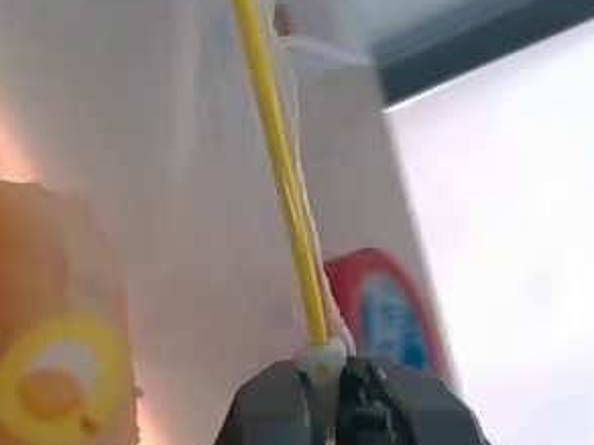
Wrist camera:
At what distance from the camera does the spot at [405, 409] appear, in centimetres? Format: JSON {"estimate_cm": 7.7}
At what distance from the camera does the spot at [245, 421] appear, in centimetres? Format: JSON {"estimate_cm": 7.5}
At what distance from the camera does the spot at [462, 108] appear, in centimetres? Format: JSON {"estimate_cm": 85.6}
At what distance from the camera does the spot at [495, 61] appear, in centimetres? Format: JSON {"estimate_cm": 85.1}
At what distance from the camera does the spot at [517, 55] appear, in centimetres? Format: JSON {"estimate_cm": 84.3}
